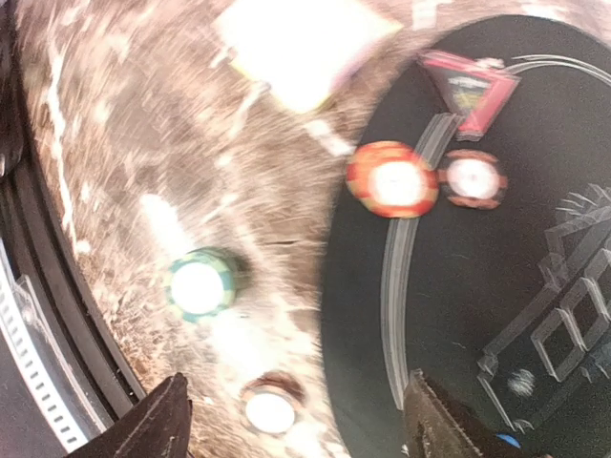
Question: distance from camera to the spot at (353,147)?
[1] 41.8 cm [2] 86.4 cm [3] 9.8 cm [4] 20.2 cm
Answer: 4

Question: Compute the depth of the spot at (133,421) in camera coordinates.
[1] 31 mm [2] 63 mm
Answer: 2

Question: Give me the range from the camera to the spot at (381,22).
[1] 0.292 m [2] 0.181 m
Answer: 2

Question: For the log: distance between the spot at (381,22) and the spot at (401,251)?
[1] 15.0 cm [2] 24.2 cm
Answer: 1

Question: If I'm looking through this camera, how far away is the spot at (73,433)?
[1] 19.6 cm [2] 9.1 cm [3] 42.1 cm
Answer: 1

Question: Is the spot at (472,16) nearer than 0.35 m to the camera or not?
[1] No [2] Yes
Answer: 2

